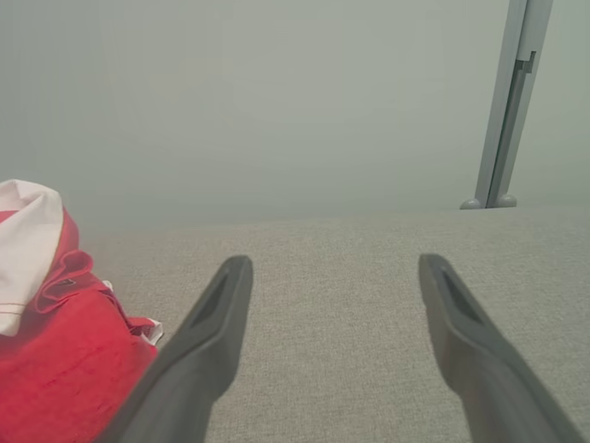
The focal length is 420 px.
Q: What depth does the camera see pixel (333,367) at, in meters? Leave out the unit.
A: 0.271
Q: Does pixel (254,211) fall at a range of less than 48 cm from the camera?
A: Nope.
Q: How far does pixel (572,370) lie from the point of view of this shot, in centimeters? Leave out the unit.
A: 24.8
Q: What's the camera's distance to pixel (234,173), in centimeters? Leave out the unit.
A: 72.4
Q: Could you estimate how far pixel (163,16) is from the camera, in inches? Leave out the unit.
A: 23.9
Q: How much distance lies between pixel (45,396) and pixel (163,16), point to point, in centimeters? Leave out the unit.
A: 53.9
